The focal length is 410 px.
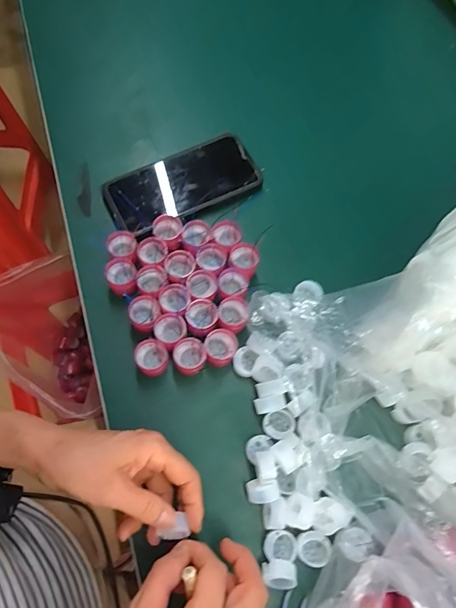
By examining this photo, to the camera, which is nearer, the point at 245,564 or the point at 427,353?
the point at 245,564

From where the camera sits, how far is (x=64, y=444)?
271 mm

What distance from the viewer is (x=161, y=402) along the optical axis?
383 mm

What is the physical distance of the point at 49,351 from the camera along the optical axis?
875 mm

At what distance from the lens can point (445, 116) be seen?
2.266ft

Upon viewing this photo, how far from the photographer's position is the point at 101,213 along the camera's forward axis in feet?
1.457

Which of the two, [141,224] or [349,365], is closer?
[349,365]

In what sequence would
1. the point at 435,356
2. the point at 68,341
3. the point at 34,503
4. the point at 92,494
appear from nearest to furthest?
the point at 92,494 → the point at 435,356 → the point at 34,503 → the point at 68,341

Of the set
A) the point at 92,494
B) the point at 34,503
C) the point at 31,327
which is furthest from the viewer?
the point at 31,327

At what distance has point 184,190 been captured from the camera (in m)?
0.454

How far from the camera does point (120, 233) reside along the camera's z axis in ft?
1.337

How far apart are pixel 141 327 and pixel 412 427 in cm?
26.6

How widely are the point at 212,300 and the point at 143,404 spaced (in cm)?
12.0

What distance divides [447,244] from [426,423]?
15.5cm

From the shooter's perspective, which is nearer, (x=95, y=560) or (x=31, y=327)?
(x=95, y=560)

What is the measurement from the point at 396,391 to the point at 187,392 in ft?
0.621

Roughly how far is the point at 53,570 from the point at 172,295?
29.1 centimetres

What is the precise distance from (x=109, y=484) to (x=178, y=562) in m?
0.073

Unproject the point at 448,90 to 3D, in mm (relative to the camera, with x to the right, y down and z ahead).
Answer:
(318, -304, 674)

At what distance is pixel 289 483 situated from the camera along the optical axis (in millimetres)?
348

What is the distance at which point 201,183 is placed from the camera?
1.522ft

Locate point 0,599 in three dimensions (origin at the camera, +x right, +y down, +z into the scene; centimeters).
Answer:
(-18.3, 23.8, 28.3)

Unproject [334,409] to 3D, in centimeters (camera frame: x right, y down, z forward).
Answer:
(9.3, 9.6, 36.1)
